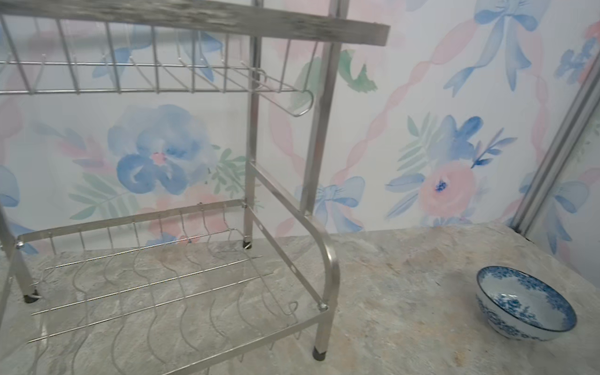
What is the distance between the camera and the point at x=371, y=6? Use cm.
50.3
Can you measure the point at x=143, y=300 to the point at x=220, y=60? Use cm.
33.4
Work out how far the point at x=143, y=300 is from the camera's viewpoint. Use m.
0.406
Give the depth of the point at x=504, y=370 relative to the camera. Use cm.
39.8
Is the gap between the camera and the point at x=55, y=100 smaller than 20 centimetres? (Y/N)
N.
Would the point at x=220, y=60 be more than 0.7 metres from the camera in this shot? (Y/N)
N.
